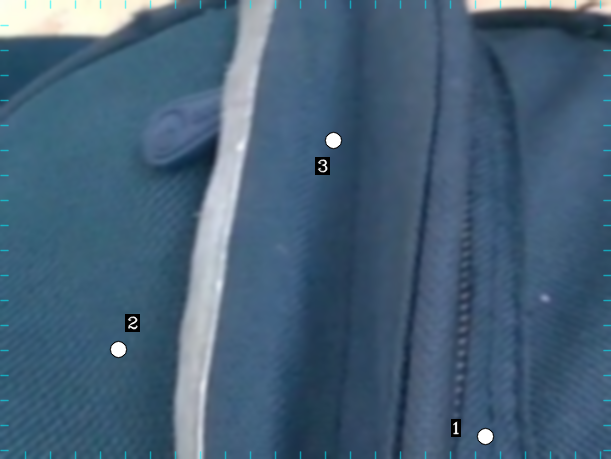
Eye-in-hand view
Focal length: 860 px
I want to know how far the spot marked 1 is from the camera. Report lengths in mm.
approx. 105 mm

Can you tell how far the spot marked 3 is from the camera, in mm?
approx. 137 mm

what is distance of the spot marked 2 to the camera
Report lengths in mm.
approx. 133 mm

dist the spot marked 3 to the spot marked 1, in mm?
approx. 54 mm

